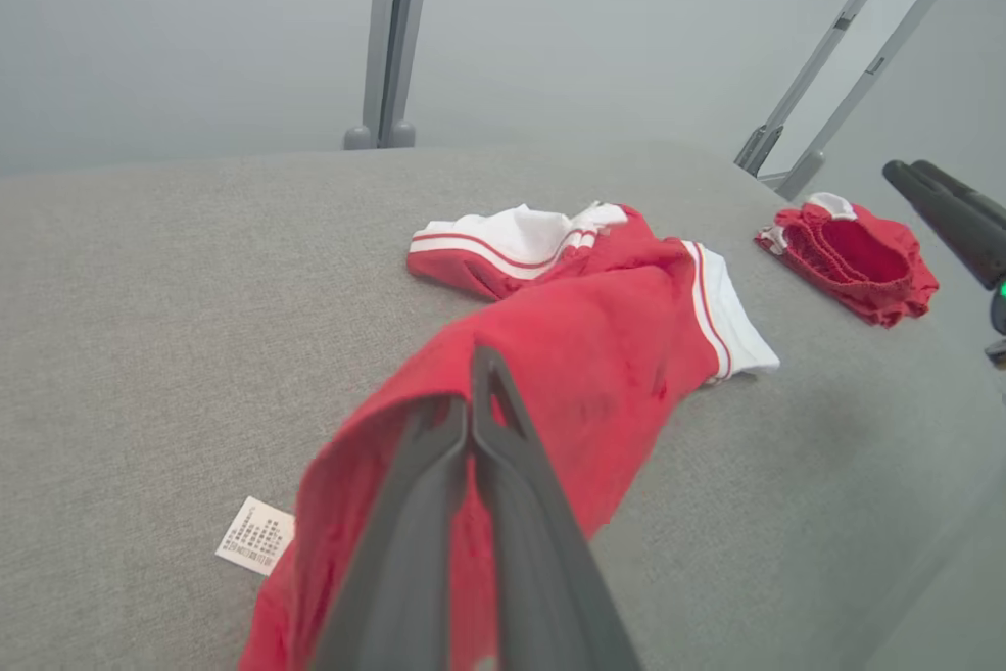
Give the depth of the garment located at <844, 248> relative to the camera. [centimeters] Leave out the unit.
46.4
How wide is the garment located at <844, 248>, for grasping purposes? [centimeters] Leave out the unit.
8.5
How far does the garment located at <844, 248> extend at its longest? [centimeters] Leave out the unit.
14.4
